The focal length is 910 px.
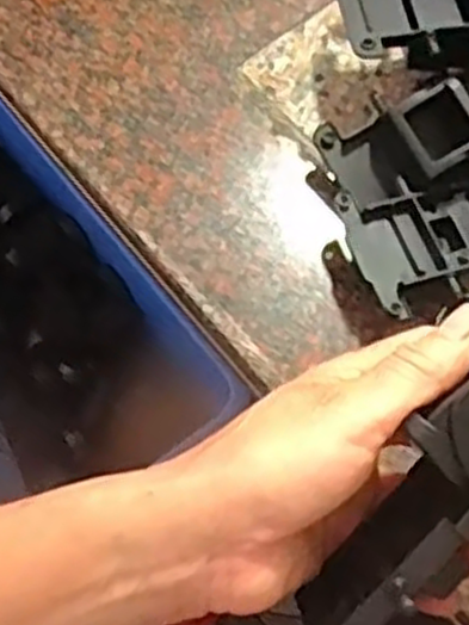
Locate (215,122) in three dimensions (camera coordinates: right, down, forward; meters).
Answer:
(-0.012, -0.111, 0.534)

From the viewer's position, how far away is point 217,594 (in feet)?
0.955

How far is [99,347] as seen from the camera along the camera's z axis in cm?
83.9

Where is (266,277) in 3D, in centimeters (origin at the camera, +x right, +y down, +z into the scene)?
(1.7, -1.9, 49.3)

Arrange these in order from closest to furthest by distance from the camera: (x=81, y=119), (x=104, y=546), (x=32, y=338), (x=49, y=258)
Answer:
(x=104, y=546), (x=81, y=119), (x=32, y=338), (x=49, y=258)

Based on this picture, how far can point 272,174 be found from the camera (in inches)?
20.54

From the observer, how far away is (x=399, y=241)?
47.7cm

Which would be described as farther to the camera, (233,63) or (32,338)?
(32,338)

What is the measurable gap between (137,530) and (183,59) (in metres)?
0.346

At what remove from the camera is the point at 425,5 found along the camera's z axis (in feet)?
1.665

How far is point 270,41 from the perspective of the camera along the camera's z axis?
21.84 inches

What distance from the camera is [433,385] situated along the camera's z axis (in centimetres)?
30.2

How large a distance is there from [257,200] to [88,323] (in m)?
0.375

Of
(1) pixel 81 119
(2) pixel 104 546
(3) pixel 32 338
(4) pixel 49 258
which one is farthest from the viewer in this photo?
(4) pixel 49 258

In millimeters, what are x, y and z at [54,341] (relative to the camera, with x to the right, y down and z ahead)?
(-163, 26, 816)

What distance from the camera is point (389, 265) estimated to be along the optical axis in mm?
470

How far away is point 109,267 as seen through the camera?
86.8 cm

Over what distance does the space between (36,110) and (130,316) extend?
0.367 m

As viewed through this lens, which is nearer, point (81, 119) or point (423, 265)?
point (423, 265)

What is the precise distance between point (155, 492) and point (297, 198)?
265 mm

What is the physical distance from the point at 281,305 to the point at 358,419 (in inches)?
7.77

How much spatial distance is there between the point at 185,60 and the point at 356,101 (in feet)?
0.342

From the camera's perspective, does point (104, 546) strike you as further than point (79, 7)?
No
